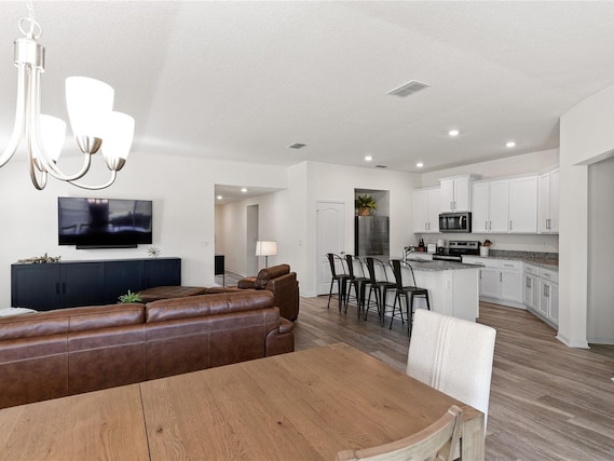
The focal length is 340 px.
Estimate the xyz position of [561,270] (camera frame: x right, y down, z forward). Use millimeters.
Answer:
(3083, 483, 4034)

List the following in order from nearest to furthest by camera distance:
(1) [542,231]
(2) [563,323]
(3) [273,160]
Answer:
(2) [563,323] → (1) [542,231] → (3) [273,160]

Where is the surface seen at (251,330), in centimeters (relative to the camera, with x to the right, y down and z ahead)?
(-42, 77, 265)

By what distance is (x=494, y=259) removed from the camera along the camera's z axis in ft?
20.1

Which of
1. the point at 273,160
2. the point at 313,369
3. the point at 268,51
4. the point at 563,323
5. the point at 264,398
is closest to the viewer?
the point at 264,398

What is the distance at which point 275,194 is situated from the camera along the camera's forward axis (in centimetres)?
811

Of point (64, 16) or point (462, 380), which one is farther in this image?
point (64, 16)

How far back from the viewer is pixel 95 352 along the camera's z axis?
214cm

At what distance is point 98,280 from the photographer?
18.0ft

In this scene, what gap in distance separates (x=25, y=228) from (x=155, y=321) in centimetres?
470

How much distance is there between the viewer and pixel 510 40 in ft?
7.96

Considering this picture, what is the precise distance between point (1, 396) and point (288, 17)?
2790 mm

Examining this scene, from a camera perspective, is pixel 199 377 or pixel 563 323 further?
pixel 563 323

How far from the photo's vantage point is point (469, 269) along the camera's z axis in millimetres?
4660

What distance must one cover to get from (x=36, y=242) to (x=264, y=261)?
479 centimetres

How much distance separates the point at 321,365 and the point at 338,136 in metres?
4.09

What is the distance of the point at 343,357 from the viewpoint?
162 centimetres

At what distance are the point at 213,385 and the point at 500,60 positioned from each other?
3.13m

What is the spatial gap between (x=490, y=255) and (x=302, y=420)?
22.0 ft

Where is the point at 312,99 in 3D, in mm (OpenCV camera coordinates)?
(61, -1395, 3654)

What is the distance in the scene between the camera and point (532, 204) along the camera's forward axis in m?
5.73

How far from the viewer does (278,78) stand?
3126mm

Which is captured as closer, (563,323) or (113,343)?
(113,343)
